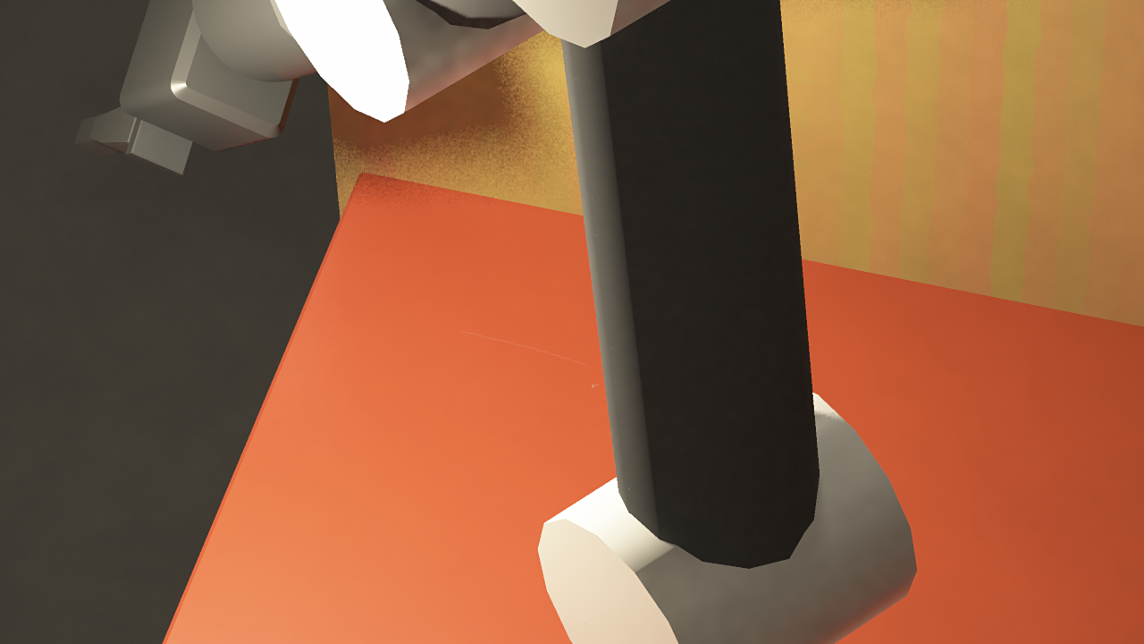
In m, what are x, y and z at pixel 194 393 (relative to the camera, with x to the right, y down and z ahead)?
(-0.215, 0.040, 2.823)

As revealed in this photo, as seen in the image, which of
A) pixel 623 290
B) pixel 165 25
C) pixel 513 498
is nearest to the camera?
pixel 623 290

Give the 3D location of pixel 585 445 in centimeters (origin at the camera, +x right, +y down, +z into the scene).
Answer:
(0.5, 4.8, 191.7)

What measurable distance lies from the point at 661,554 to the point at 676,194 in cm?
16.1

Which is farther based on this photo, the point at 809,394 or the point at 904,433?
the point at 904,433

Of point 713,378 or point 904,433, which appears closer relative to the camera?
point 713,378

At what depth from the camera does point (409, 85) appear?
161.5cm

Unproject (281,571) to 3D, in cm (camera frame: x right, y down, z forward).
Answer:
(-11.0, 9.4, 188.2)

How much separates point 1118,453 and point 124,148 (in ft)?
1.31

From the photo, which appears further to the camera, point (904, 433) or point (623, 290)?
point (904, 433)

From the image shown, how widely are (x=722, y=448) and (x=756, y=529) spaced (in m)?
0.04

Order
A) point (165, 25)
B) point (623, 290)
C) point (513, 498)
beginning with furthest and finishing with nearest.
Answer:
1. point (513, 498)
2. point (165, 25)
3. point (623, 290)

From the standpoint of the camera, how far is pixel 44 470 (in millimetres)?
2790

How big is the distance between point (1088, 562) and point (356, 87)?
15.19 inches

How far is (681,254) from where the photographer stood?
150.9 cm

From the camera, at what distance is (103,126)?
1.84 metres

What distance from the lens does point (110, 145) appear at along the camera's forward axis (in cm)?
183.2

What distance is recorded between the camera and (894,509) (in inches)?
64.39

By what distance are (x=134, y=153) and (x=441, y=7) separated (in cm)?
23.7

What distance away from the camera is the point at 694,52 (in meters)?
1.45

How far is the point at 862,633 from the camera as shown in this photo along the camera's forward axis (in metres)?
1.85

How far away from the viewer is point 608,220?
59.61 inches

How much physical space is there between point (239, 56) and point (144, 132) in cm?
7.2
